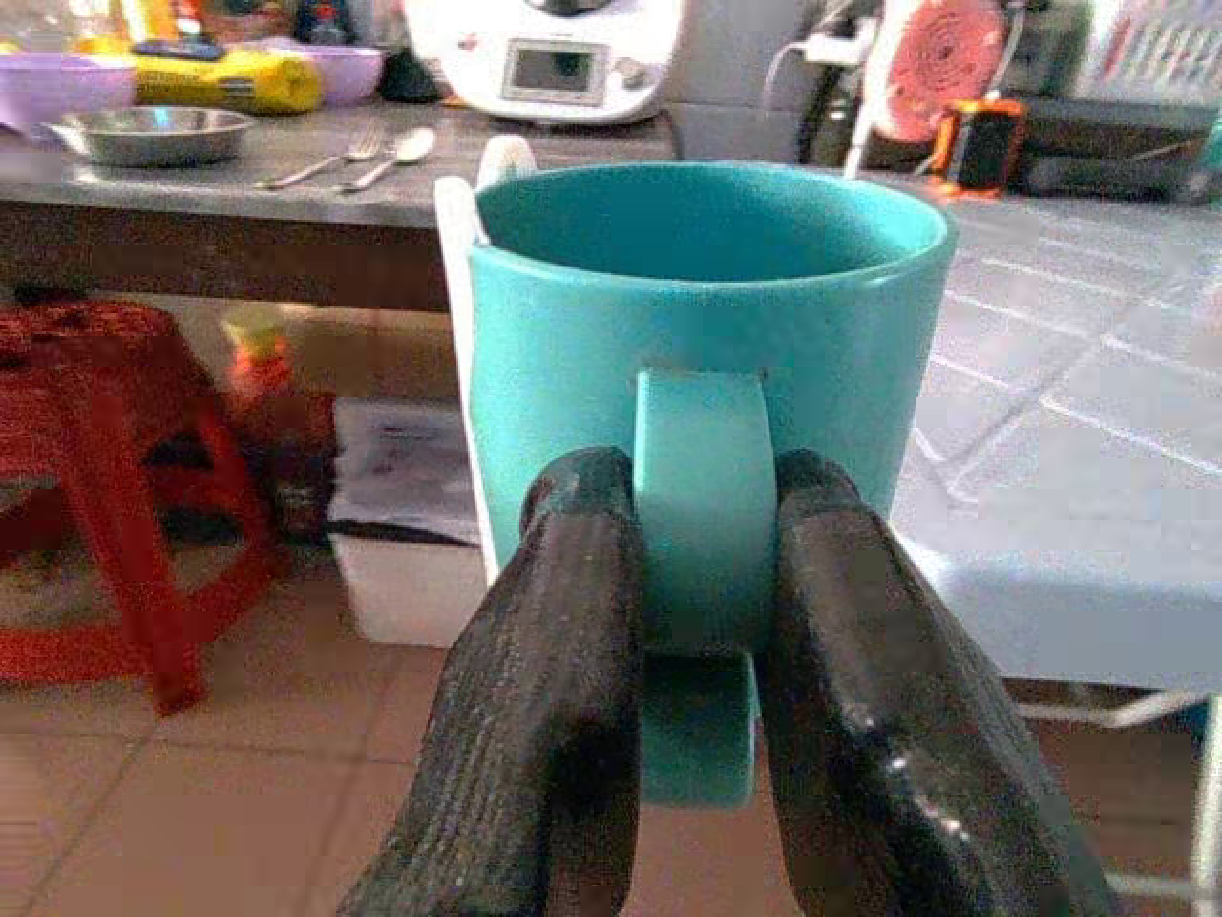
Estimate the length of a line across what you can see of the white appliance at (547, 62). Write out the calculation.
Physical span ≈ 27.5 cm
Edge pixels: (440, 62), (673, 62)
Apparent span = 673 - 440 = 233 px
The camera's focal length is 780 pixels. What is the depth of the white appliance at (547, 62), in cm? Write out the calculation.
Distance from the camera = focal length × physical span / apparent span = 780 × 27.5 / 233 = 92.1 cm
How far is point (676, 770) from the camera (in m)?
0.090
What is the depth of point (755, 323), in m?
0.091
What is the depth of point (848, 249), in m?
0.154
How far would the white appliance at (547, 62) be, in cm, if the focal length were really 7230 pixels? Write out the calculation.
Distance from the camera = focal length × physical span / apparent span = 7230 × 27.5 / 233 = 853.3 cm
